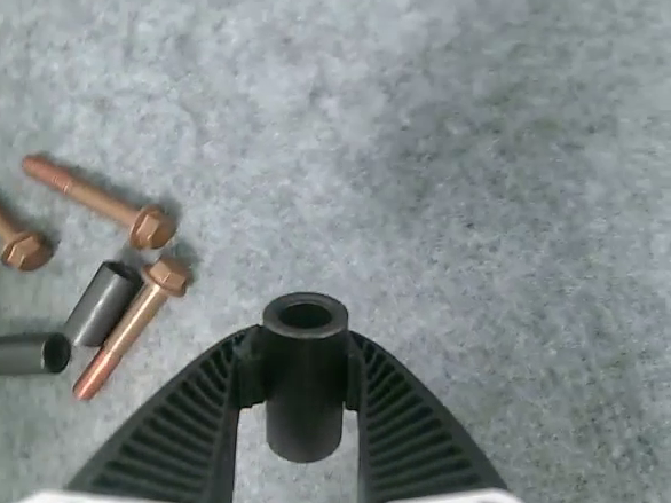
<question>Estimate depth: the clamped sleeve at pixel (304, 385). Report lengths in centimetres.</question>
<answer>11.6</answer>
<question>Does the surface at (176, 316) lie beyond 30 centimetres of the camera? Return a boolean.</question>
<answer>False</answer>
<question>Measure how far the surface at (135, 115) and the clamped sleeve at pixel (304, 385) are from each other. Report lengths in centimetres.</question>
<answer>16.6</answer>
